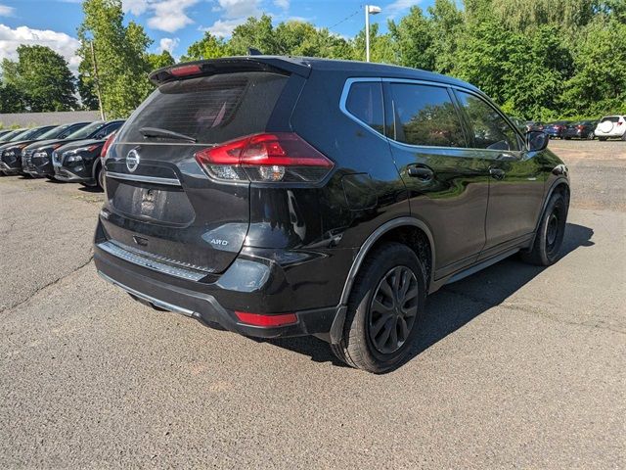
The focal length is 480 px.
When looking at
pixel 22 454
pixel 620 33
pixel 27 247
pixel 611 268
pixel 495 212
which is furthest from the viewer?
pixel 620 33

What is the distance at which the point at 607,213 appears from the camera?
784 cm

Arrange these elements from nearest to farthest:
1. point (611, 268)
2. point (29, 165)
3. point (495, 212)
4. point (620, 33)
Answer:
point (495, 212), point (611, 268), point (29, 165), point (620, 33)

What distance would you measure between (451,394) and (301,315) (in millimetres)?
1042

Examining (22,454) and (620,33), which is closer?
(22,454)

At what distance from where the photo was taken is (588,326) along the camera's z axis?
12.1 feet

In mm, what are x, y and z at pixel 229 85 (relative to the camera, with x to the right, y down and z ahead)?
(-468, -834, 2695)

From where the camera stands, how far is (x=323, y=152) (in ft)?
8.14

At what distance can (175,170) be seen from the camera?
8.41 feet

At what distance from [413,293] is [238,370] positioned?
123 cm

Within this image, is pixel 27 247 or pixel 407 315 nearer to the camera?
pixel 407 315

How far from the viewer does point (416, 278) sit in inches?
124

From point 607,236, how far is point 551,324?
136 inches

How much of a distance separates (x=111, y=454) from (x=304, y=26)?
78.8 metres

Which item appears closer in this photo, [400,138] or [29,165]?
[400,138]

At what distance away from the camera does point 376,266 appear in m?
2.78

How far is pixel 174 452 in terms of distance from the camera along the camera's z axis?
2311mm

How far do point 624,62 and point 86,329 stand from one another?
43.0 meters

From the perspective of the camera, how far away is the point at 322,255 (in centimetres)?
247

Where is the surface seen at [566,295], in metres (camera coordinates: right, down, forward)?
(2.27, 0.54, 4.31)

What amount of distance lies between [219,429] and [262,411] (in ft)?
0.85

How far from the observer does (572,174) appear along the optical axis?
12.1 metres

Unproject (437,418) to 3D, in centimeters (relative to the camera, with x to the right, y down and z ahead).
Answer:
(67, 98, 258)
